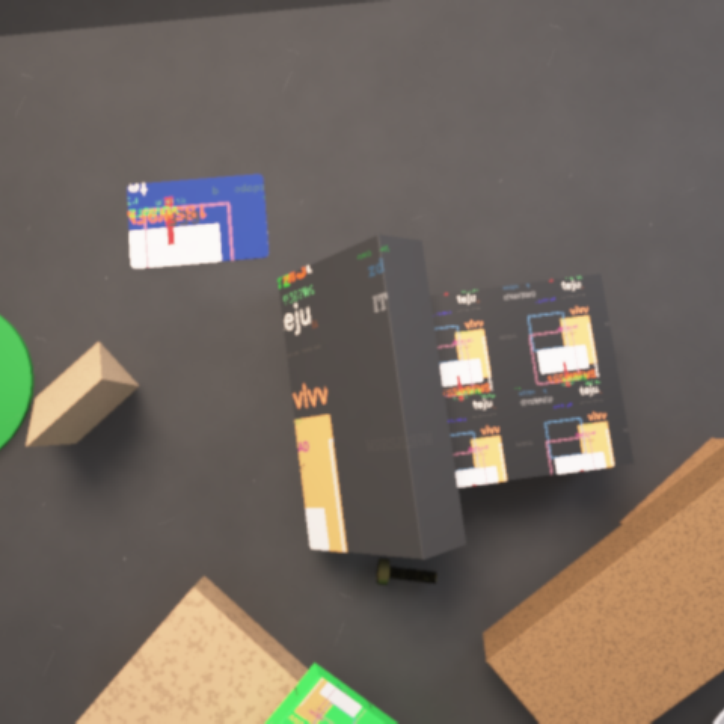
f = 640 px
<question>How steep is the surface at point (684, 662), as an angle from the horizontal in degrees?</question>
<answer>12°.</answer>
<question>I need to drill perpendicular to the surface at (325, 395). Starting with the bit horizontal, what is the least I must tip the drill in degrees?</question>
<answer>41°.</answer>
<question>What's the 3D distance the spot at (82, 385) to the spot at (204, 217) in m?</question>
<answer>0.129 m.</answer>
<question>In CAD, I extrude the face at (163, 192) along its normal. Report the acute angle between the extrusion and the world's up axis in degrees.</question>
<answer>0°.</answer>
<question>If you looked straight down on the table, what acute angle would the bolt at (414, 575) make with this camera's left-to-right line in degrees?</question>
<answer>7°.</answer>
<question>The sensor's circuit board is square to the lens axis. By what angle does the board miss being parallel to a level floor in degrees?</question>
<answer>6°.</answer>
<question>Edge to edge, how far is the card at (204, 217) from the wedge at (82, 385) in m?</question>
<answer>0.051 m.</answer>
